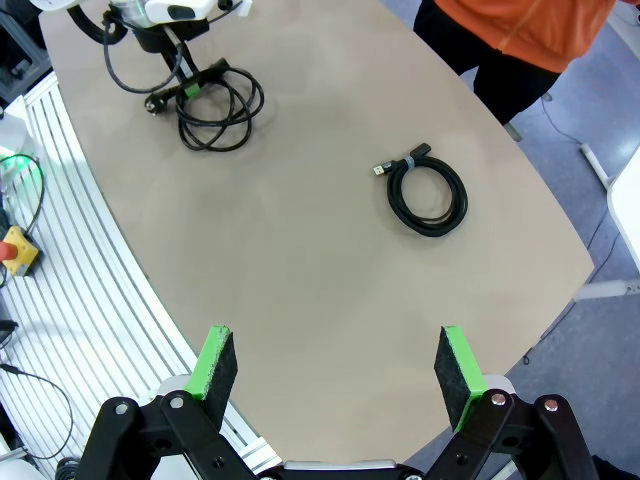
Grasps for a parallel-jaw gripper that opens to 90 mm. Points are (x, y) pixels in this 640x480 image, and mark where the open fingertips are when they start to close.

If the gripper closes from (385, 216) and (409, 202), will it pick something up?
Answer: Yes

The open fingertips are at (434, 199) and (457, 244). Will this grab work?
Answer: Yes

